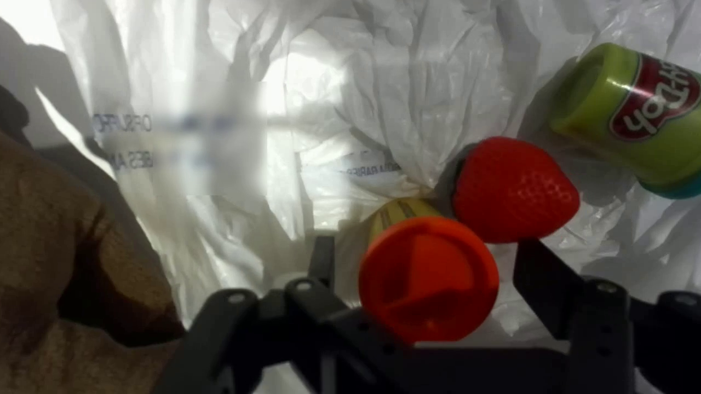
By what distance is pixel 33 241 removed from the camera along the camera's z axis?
147 mm

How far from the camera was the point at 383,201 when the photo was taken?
188 mm

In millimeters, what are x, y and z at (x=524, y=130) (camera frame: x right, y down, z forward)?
(76, -31, 178)

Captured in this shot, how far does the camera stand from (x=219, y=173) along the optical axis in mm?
148

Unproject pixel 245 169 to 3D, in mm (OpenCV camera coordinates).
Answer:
(-44, -12, 164)

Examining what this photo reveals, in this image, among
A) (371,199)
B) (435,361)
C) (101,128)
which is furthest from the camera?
(371,199)

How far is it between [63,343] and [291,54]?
141 mm

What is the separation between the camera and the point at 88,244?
0.559 feet

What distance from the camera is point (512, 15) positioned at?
165mm

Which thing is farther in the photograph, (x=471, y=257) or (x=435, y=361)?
(x=471, y=257)

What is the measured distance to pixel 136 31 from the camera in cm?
13.5

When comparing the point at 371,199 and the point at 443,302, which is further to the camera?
the point at 371,199

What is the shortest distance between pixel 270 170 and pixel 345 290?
0.070 m

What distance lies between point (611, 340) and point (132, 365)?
16.4 cm

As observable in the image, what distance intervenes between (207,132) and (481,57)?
0.115 meters

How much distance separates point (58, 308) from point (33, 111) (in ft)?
0.290

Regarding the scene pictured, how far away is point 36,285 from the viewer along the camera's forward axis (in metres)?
0.146

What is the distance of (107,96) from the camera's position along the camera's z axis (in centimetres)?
13.0

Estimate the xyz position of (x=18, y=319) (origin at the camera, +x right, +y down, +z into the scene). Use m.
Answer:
(-0.114, 0.041, 0.137)

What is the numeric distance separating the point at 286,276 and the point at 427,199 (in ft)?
0.237

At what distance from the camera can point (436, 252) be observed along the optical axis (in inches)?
5.72

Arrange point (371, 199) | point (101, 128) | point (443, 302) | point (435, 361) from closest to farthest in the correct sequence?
1. point (435, 361)
2. point (101, 128)
3. point (443, 302)
4. point (371, 199)
